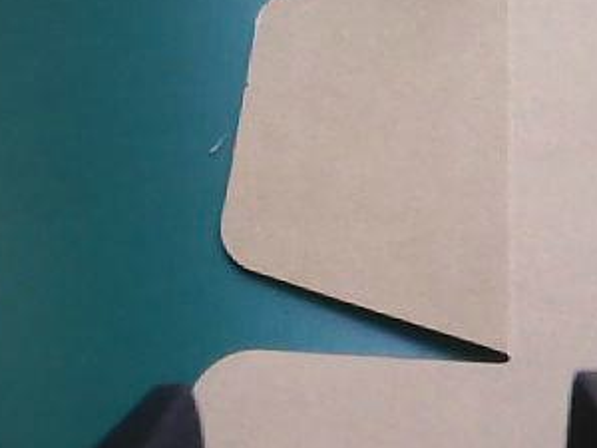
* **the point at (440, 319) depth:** 31.1 cm
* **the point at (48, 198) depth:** 34.4 cm
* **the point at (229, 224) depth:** 33.2 cm
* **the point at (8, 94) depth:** 36.7 cm
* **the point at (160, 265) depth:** 32.8 cm
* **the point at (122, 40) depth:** 37.6 cm
